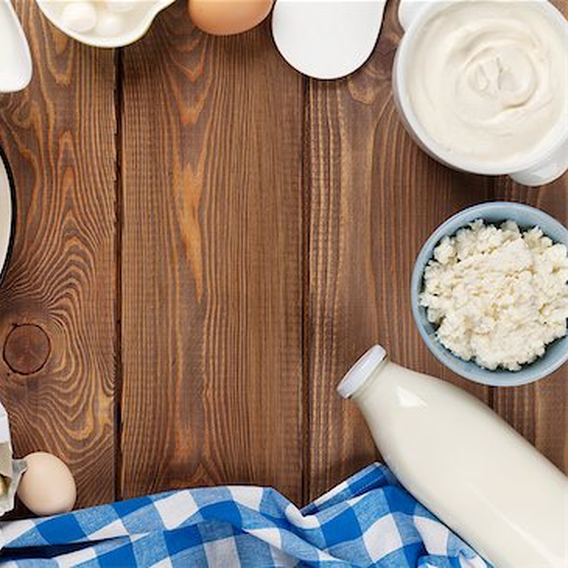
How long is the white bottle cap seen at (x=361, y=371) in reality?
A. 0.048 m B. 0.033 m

A. 0.048 m

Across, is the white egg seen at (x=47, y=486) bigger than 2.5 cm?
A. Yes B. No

A. Yes

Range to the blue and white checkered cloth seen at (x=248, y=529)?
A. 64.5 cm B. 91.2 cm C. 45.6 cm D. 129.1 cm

D. 129.1 cm

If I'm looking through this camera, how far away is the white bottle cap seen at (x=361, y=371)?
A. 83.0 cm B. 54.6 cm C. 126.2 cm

C. 126.2 cm

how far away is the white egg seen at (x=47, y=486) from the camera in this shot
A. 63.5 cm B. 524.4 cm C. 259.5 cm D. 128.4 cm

D. 128.4 cm

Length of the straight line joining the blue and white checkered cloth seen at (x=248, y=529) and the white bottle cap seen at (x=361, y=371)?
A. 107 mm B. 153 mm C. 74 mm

B. 153 mm

